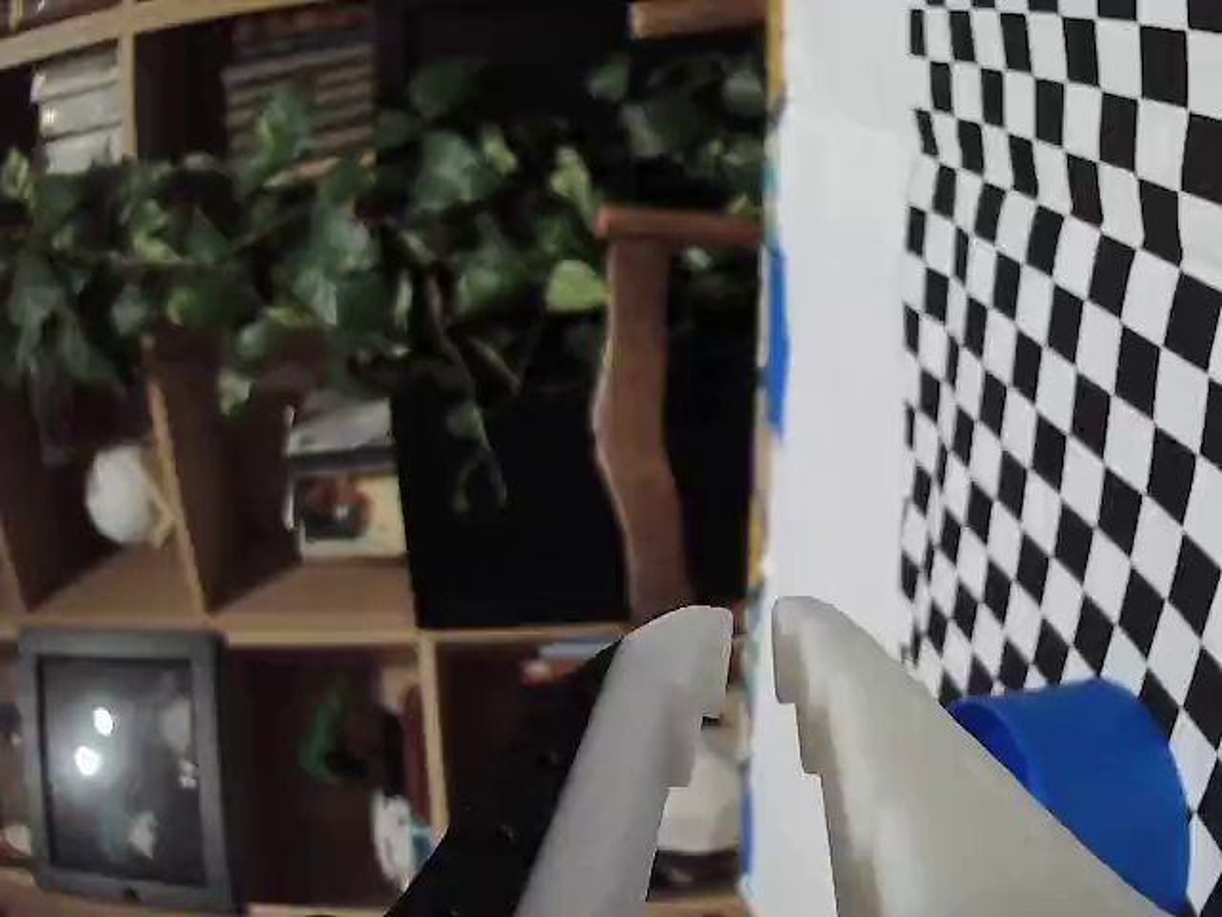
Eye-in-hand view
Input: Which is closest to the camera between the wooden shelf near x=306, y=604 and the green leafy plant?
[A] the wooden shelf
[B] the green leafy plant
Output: [B] the green leafy plant
